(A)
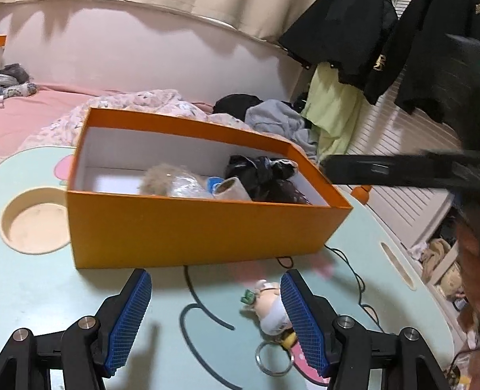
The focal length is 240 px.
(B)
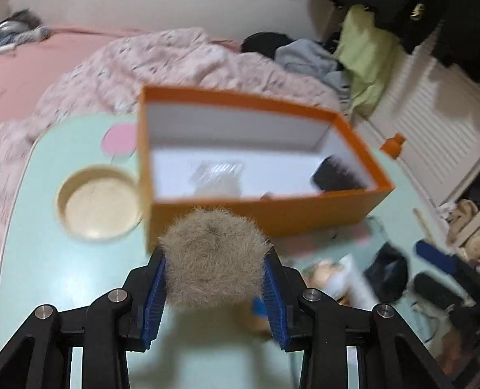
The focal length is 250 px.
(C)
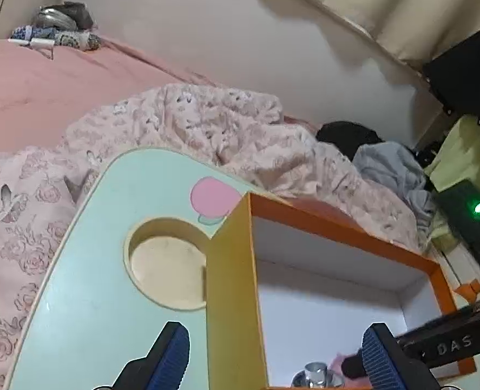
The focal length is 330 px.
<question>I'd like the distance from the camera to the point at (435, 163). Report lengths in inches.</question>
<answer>about 46.4 in</answer>
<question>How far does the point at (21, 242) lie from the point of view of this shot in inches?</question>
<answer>about 10.8 in</answer>
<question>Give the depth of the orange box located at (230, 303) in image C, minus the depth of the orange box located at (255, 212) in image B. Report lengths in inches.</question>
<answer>2.2 in</answer>
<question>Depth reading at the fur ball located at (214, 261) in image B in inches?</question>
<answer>about 3.7 in</answer>
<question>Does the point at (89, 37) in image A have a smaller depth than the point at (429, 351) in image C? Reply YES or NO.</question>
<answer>NO</answer>
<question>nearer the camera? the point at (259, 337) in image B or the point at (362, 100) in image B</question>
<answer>the point at (259, 337) in image B</answer>
